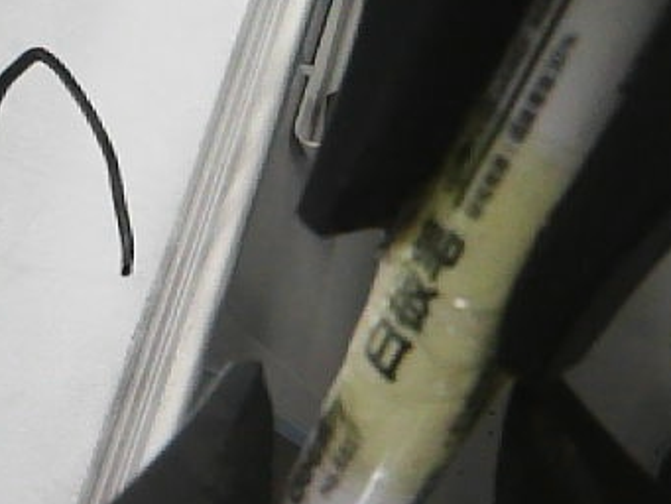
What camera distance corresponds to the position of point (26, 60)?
25.3 centimetres

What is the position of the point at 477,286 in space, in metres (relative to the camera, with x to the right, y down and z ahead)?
(0.014, 0.003, 0.097)

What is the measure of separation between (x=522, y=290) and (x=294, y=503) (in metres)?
0.043

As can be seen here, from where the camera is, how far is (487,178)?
9.4 cm

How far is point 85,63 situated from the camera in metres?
0.262

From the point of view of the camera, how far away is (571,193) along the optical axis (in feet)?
0.288

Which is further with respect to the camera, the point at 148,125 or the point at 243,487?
the point at 148,125

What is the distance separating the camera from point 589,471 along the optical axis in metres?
0.090

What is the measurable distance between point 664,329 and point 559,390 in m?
1.046

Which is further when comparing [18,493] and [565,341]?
[18,493]

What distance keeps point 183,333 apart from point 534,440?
0.167 meters

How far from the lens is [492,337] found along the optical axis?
0.326ft

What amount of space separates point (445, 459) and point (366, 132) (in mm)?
39

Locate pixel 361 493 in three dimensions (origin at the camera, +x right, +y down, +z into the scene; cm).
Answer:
(0.3, 2.7, 11.2)

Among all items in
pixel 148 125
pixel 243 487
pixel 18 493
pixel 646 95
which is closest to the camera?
pixel 646 95

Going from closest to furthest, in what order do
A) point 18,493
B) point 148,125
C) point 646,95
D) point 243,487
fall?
point 646,95, point 243,487, point 18,493, point 148,125

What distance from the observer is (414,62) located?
0.090 metres

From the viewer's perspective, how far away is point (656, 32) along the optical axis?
8.1cm

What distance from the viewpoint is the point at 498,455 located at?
12.5cm

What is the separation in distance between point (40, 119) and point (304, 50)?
0.084 m

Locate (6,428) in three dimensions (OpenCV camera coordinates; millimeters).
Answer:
(-77, 41, 240)

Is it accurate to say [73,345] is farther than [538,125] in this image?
Yes
